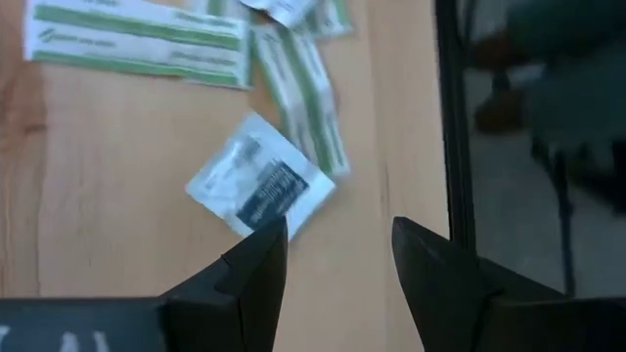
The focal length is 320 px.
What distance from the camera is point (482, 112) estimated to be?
0.729 ft

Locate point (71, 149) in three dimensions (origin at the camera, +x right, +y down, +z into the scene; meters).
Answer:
(-0.103, -0.013, 0.133)

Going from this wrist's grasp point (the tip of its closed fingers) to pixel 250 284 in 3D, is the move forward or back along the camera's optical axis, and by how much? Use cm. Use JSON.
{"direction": "back", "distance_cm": 4.7}

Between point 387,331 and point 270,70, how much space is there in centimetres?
16.2

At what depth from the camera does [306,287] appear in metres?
0.169

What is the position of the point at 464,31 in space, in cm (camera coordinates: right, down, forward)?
(10.2, -10.0, 21.4)

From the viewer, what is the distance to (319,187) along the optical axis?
0.171m

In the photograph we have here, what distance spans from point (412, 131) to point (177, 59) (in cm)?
13.8

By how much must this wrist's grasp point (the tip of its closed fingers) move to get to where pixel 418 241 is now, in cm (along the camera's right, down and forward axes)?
(1.8, -0.2, -2.5)

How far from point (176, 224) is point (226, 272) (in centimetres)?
9.3

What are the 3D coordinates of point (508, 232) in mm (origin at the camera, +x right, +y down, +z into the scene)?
(142, 39, 230)

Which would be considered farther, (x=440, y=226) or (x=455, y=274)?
(x=440, y=226)

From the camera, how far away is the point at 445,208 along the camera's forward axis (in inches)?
8.08

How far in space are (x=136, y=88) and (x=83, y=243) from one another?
7.2 centimetres

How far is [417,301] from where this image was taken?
8.6 cm

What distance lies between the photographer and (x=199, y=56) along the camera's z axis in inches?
6.02

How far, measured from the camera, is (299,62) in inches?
6.72

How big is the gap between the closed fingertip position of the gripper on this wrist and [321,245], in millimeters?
66

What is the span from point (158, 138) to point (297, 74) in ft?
0.253

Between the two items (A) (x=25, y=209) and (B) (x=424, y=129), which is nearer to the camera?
(A) (x=25, y=209)

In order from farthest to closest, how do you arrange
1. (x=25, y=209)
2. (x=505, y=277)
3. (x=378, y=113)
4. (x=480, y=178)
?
(x=480, y=178) → (x=378, y=113) → (x=25, y=209) → (x=505, y=277)

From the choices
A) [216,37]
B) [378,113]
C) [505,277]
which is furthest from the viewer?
[378,113]

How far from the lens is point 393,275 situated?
189 millimetres

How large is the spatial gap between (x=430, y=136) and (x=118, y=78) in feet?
0.574

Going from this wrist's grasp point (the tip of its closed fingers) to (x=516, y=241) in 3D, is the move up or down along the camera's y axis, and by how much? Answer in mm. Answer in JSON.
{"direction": "down", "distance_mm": 28}

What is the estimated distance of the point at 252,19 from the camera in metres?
0.162

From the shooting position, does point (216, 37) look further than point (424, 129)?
No
